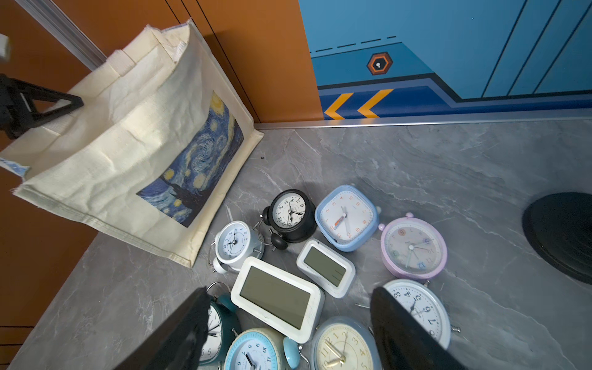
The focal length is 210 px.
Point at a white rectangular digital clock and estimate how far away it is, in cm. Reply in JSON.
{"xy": [276, 296], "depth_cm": 31.2}
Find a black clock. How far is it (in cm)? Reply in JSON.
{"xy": [288, 215], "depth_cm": 38.6}
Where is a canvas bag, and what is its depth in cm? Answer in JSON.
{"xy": [132, 166], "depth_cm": 31.0}
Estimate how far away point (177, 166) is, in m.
0.36
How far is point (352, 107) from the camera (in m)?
0.51
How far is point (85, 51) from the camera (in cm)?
58.2
